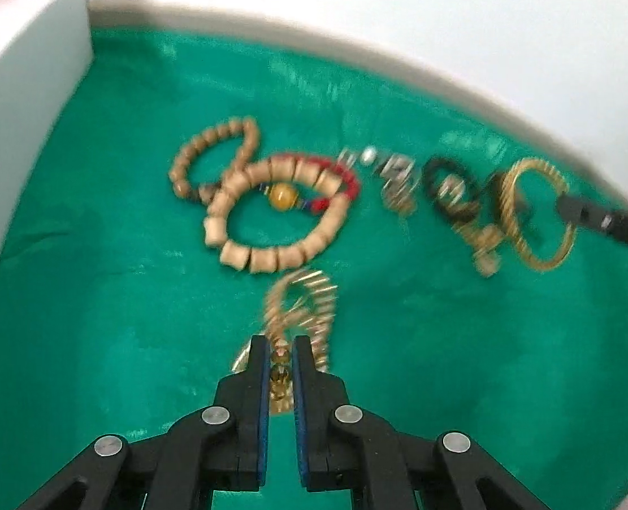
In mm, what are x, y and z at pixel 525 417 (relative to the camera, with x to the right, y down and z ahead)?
(193, 142, 246)

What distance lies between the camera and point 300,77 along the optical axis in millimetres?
290

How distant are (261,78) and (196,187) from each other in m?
0.126

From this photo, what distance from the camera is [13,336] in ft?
0.487

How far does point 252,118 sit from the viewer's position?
0.263m

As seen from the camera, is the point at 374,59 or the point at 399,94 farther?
the point at 399,94

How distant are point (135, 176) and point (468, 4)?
32.3 cm

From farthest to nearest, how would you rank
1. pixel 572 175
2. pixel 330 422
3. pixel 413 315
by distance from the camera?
pixel 572 175 → pixel 413 315 → pixel 330 422

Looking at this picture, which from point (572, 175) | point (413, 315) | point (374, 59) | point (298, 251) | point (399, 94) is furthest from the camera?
point (572, 175)

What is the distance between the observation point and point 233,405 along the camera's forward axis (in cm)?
8.3

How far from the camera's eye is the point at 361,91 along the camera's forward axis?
0.311 m

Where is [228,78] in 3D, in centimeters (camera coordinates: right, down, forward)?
(-7.1, -15.4, 27.0)

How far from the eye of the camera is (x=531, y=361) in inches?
10.68

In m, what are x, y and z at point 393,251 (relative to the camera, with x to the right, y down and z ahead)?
(0.061, -0.003, 0.264)

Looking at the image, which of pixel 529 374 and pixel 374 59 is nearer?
pixel 529 374

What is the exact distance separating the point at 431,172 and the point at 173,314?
252 millimetres

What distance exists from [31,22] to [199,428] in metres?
0.265

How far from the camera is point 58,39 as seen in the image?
7.17 inches

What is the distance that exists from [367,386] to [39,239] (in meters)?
0.236

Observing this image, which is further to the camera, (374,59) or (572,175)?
(572,175)

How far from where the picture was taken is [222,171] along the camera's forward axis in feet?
0.785

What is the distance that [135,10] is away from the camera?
0.232m

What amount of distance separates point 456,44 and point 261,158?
228 millimetres
